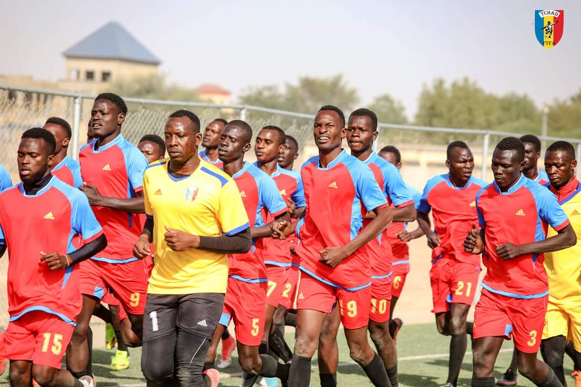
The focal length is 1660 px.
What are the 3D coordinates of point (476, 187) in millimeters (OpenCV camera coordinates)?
(2105, -70, 18781)

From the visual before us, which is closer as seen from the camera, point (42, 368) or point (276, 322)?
point (42, 368)

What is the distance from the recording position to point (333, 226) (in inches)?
527

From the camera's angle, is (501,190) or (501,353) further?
(501,353)

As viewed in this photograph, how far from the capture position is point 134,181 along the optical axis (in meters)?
14.8

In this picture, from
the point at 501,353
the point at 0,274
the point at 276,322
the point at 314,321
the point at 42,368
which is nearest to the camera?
the point at 42,368

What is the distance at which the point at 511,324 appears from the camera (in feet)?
45.0

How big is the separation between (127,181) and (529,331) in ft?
12.7

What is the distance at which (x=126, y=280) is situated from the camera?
14930 mm

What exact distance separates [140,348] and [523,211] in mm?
7551

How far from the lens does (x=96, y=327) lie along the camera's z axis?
23.0 metres

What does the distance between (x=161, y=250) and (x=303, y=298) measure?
2087mm

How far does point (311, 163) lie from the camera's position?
1388cm

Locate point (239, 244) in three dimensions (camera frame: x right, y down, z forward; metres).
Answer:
(-0.35, 0.35, 11.46)

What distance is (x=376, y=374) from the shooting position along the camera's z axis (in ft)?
45.3

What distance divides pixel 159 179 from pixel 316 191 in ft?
7.20

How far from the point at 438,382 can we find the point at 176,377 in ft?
23.1

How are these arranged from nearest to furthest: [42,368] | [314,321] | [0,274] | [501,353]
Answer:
[42,368] → [314,321] → [501,353] → [0,274]

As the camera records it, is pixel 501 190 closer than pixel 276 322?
Yes

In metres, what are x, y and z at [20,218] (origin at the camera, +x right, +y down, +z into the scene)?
(-1.85, 0.17, 11.33)

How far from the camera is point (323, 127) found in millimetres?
13633

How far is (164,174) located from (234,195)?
0.53 meters

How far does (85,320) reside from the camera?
47.0 feet
